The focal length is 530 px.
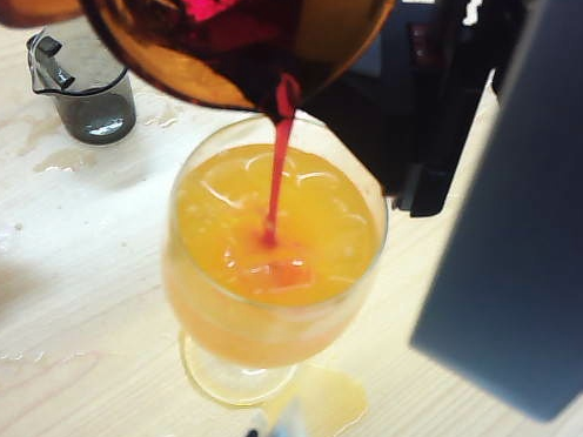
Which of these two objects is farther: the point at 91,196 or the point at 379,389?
the point at 91,196

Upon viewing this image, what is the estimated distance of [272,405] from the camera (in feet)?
1.060

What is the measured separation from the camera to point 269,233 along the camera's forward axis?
0.168m

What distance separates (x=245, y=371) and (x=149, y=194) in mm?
138

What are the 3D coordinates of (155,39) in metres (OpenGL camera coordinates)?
(-0.026, 0.034, -0.104)

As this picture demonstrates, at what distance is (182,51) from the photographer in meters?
0.108

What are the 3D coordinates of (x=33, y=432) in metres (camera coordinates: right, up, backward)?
(-0.144, -0.120, -0.302)

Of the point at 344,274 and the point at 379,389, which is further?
the point at 379,389

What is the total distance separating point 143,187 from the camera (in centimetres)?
37.4

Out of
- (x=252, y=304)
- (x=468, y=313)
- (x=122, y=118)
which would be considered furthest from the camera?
(x=122, y=118)

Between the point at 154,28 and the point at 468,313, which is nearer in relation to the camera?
the point at 468,313

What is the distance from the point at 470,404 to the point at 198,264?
251mm

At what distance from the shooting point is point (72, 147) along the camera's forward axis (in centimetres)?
38.0

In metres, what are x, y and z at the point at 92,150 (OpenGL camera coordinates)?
(-0.138, 0.047, -0.380)

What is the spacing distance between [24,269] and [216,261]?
22.8cm

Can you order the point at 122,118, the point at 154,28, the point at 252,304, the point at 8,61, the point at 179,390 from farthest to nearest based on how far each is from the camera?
the point at 8,61 > the point at 122,118 > the point at 179,390 > the point at 252,304 > the point at 154,28

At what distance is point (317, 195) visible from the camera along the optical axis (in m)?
0.177

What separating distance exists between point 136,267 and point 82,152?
94 millimetres

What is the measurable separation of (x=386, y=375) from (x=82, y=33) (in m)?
0.294

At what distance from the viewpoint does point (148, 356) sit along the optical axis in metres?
0.327

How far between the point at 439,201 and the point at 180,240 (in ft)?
0.267

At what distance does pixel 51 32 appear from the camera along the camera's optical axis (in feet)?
1.163

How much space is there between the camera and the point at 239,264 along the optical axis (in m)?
0.162
